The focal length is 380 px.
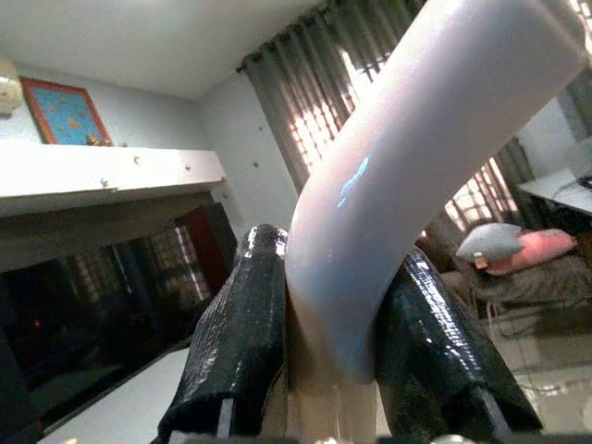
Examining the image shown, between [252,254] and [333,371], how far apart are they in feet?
0.09

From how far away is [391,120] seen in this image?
0.06 meters

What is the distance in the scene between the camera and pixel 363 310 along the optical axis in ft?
0.22

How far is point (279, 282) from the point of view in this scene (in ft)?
0.21

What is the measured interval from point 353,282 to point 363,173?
0.02 m

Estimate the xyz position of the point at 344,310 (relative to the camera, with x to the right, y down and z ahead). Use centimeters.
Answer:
(0.8, 1.6, 6.6)

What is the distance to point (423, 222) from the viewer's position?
66 millimetres

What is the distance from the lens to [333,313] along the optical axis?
66 mm

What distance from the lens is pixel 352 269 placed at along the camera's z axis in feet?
0.21

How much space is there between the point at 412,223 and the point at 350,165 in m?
0.01

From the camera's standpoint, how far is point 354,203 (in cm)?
6.3

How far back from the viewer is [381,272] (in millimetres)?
64

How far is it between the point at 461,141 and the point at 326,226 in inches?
1.01

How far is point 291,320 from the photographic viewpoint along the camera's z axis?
2.75 inches

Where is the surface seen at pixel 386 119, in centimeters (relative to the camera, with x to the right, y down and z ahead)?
(1.5, -1.6, 6.2)

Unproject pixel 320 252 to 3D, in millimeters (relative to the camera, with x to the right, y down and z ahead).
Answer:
(4, 6, 65)

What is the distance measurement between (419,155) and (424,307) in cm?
2.4
